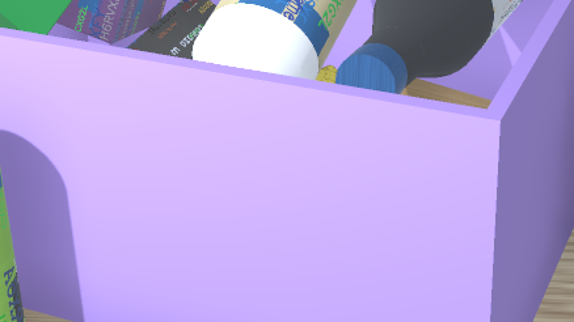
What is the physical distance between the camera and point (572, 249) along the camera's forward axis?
0.765 m

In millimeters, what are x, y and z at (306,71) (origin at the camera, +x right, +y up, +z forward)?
(10, 47, 688)

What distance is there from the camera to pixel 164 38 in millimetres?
836

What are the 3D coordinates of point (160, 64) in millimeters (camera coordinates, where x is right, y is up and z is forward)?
(-58, 44, 608)

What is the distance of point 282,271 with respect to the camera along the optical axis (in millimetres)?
640

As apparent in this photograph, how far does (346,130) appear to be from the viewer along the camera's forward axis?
22.99 inches

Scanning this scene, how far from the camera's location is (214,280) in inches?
26.04

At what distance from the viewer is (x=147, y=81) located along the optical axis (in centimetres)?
61.6

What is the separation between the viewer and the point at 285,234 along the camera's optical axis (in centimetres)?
62.8

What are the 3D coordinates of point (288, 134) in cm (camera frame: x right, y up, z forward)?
(0.1, 1.2, 59.8)

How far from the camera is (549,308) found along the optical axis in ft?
2.359

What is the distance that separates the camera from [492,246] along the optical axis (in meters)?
0.584
